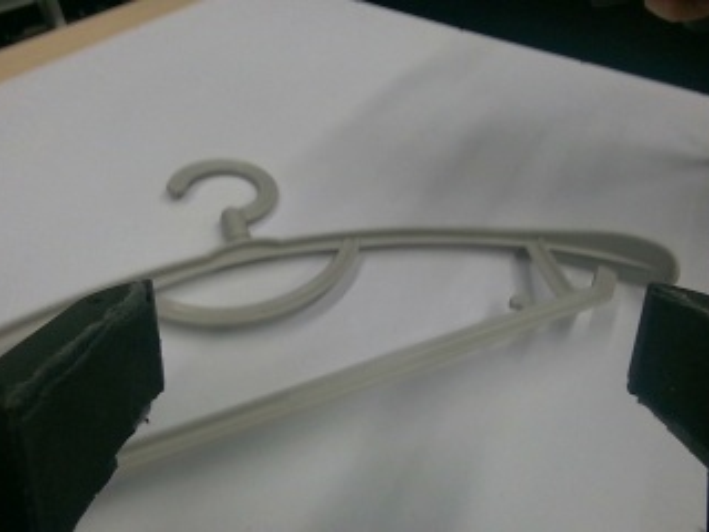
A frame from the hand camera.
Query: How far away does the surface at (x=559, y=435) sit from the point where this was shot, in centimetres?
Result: 21.1
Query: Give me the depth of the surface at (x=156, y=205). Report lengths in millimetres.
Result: 290
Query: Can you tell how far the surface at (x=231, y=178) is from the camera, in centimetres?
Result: 31.2
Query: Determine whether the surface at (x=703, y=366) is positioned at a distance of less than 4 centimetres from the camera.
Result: No.
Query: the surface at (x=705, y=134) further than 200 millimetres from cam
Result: Yes.
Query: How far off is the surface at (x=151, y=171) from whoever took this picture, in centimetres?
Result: 31.0
